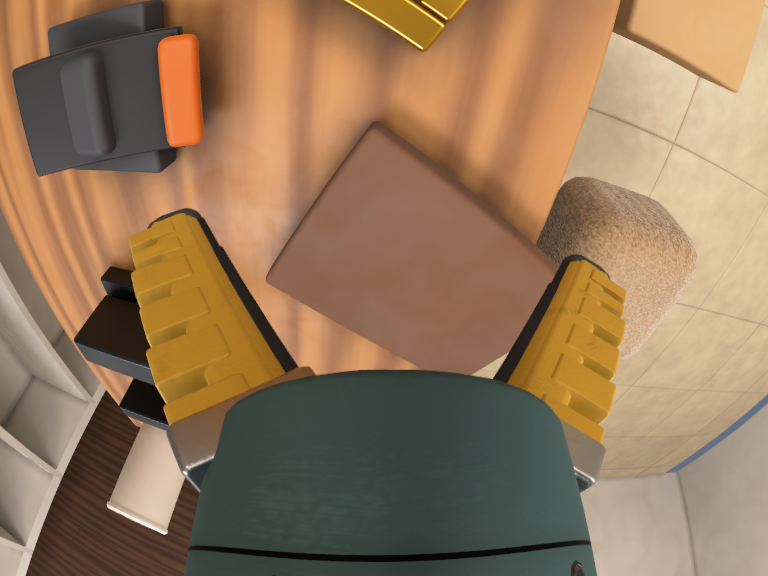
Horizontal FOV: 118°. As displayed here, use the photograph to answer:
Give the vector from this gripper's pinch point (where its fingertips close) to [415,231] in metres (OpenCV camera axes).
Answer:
(0.019, -0.029, 0.115)

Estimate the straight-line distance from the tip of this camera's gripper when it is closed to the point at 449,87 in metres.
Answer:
0.13

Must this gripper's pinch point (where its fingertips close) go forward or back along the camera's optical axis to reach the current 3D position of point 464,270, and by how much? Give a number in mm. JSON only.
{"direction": "forward", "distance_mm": 131}

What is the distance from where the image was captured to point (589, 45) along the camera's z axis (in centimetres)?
15.7

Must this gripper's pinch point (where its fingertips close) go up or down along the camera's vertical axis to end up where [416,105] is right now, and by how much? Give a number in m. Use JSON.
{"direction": "up", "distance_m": 0.099}

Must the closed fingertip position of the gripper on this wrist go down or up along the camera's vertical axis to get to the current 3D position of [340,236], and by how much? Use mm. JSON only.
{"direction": "up", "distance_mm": 27}

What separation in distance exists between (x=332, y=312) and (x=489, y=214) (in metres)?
0.14

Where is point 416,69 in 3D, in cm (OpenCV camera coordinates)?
(1.8, -12.3, 18.4)

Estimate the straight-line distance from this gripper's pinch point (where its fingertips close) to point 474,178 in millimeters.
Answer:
138

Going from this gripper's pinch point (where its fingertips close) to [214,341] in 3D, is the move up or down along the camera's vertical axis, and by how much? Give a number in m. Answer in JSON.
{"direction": "down", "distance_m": 0.017}

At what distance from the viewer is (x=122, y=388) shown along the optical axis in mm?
531

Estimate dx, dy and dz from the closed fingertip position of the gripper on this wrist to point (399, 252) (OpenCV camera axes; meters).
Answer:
(0.010, -0.017, 0.128)

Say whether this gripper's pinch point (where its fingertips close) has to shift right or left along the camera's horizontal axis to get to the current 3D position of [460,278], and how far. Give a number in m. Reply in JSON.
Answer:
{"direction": "right", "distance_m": 0.052}

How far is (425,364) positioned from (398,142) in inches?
7.74

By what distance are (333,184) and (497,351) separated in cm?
19.1

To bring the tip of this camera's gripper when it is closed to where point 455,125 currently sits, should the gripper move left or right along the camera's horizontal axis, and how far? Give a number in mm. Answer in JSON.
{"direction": "right", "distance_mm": 42}

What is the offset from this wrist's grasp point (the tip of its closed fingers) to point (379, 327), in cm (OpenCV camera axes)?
(-0.4, 3.8, 18.0)

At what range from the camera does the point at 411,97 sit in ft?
0.64

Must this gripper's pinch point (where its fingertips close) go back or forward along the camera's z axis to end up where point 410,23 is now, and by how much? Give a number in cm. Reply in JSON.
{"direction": "forward", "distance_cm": 2.6}

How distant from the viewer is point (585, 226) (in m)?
0.48
